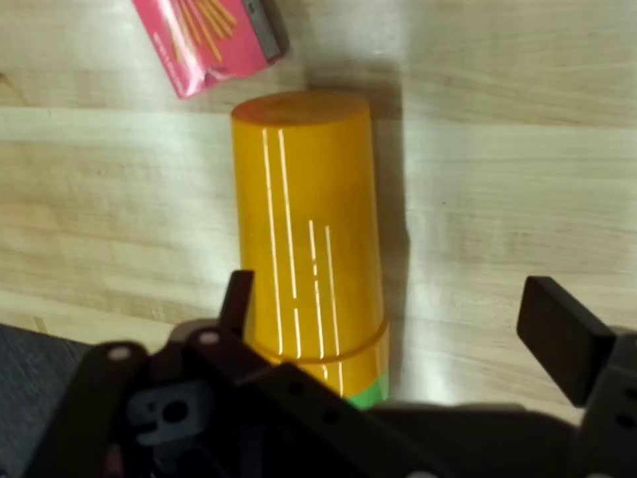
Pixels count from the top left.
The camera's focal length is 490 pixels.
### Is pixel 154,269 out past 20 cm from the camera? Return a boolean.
True

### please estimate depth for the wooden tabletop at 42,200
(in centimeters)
38.4 cm

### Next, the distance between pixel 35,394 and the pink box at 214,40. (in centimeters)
365.9 cm

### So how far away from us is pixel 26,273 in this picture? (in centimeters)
44.1 cm

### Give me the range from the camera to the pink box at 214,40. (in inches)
9.5 in

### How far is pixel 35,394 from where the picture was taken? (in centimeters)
319.1 cm

